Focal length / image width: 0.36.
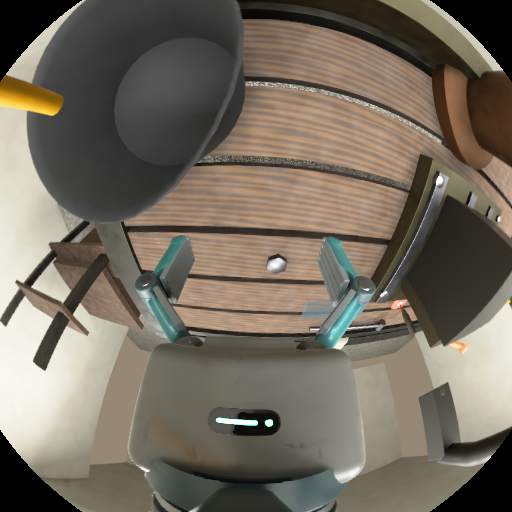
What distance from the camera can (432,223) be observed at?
302 millimetres

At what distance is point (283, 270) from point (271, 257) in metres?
0.043

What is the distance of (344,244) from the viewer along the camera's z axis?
409 millimetres

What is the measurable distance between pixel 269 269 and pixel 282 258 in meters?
0.040

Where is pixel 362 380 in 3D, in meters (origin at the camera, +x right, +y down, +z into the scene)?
(2.738, 3.200, 3.493)

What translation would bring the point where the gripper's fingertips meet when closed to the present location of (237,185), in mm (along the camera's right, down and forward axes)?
(-35, -127, 197)

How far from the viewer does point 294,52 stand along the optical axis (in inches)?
6.66

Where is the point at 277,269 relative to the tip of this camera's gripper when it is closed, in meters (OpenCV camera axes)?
(0.051, 0.037, 0.297)

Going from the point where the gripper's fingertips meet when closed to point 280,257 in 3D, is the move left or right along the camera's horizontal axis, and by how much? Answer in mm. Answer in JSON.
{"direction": "right", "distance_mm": 56}

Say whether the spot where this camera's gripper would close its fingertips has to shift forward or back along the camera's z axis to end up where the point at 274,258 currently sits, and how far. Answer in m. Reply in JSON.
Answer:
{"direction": "forward", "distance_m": 0.288}

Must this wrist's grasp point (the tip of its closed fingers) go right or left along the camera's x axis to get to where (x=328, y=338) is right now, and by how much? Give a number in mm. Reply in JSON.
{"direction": "right", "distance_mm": 33}

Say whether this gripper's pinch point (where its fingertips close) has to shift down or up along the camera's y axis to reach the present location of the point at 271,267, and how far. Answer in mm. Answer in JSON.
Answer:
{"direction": "down", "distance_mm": 32}

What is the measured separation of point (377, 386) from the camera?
10.749 feet

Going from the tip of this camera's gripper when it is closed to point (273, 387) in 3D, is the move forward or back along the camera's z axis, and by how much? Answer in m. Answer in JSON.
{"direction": "back", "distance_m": 0.093}

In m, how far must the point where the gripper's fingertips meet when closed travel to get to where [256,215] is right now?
0.249

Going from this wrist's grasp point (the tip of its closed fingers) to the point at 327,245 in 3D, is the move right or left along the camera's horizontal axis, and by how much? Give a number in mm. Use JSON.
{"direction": "right", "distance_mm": 49}

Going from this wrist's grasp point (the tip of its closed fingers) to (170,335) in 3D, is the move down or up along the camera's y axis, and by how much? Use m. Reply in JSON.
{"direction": "down", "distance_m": 0.043}

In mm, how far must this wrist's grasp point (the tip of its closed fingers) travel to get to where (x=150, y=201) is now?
111

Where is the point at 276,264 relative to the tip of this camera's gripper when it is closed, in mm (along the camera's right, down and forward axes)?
(47, 25, 288)

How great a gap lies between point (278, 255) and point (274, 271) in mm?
40
